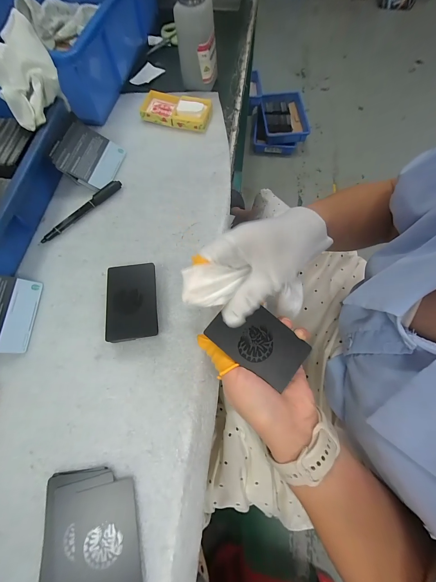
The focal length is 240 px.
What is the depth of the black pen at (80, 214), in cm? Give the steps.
Opposite edges: (40, 241), (121, 182)
Actual size across the view ≈ 13.7 cm
Size in pixels = sqrt((121 - 40)^2 + (241 - 182)^2) = 100 px
Distance from the camera = focal length * actual size / size in pixels = 240 * 13.7 / 100 = 32.9 cm
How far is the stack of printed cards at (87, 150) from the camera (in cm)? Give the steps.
Opposite edges: (56, 142), (114, 179)
Actual size across the view ≈ 10.0 cm
Size in pixels = sqrt((114 - 56)^2 + (179 - 142)^2) = 69 px
Distance from the camera = focal length * actual size / size in pixels = 240 * 10.0 / 69 = 34.8 cm
